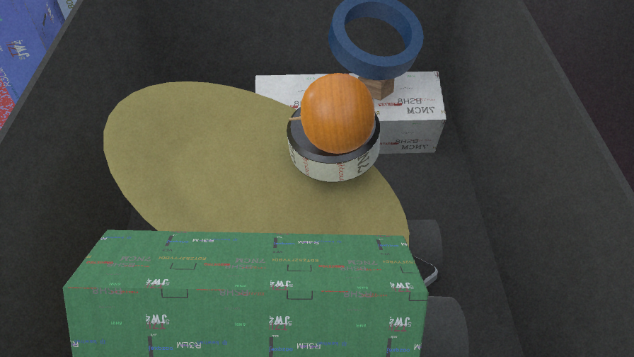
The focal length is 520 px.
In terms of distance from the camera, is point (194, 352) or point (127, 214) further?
point (127, 214)

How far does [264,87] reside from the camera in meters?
0.605

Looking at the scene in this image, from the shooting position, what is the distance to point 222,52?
69.0 cm

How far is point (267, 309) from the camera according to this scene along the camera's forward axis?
23.5cm

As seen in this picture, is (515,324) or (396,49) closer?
(515,324)

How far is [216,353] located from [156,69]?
0.529 meters

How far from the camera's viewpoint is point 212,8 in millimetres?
644

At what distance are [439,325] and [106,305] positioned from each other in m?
0.205

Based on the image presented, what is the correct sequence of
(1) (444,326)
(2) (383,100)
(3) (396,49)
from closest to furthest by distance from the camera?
(1) (444,326) < (2) (383,100) < (3) (396,49)

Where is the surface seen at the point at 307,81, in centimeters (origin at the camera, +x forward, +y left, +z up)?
(60.8, 1.1, 11.3)

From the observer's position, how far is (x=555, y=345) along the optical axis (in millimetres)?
401

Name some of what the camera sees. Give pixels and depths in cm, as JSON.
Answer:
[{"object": "plate", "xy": [232, 168], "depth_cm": 43.8}]

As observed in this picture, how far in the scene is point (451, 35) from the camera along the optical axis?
2.222 feet

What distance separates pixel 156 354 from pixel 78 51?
0.324 m

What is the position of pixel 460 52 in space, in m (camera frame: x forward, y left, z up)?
(0.638, -0.177, 0.155)

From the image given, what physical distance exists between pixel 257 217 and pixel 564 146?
0.233 metres

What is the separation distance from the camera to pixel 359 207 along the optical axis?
467mm

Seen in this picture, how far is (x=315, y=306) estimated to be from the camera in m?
0.236
